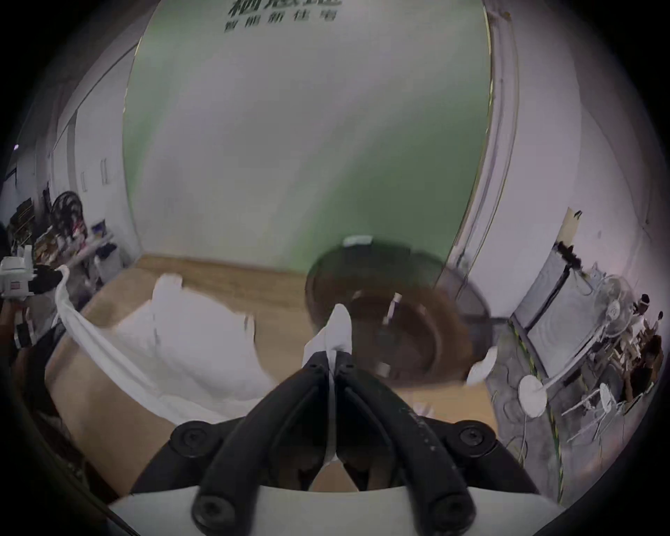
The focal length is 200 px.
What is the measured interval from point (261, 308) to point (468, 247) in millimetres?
1195

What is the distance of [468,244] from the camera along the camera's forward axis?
104.5cm

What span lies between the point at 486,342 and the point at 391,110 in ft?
1.691

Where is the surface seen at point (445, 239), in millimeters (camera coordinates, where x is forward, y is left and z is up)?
(516, -321, 84)

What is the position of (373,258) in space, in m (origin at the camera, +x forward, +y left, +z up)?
(0.482, -0.095, 0.025)

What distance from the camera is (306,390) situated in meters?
0.072

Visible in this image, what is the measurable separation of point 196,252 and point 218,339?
37.5 centimetres

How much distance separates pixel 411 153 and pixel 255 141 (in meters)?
0.374

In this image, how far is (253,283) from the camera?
0.532 m

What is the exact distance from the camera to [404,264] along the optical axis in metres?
0.485

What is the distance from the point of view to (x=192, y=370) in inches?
11.01

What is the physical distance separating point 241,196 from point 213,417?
0.505 m

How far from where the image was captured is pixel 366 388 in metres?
0.071

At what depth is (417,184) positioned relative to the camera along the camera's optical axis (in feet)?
1.440

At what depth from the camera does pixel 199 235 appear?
21.01 inches

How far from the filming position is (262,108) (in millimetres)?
345

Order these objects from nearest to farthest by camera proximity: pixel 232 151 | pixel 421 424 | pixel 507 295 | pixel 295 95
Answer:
1. pixel 421 424
2. pixel 295 95
3. pixel 232 151
4. pixel 507 295

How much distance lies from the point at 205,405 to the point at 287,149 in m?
0.555

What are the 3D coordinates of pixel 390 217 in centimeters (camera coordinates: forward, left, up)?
(49.2, -14.4, 13.3)

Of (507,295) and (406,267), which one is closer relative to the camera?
(406,267)

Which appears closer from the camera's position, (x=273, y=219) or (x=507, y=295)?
(x=273, y=219)

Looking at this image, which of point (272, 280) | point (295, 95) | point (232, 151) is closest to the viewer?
point (295, 95)

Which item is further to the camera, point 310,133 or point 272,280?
point 272,280
